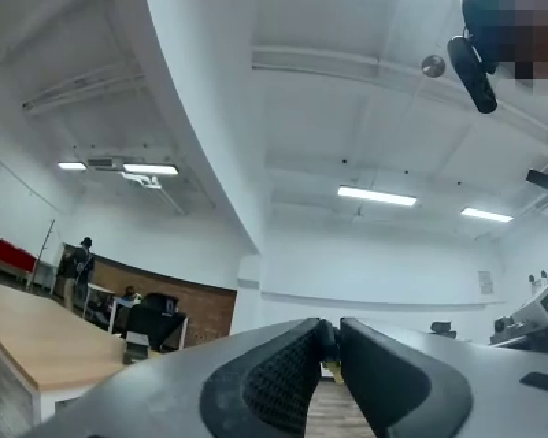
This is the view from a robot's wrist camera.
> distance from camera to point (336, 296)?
about 353 centimetres
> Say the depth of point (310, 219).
about 419 centimetres
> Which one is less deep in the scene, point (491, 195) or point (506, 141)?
point (506, 141)
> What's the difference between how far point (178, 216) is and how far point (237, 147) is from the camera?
about 243 centimetres
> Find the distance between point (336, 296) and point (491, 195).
about 365 centimetres
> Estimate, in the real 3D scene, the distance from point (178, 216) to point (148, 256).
about 108 centimetres
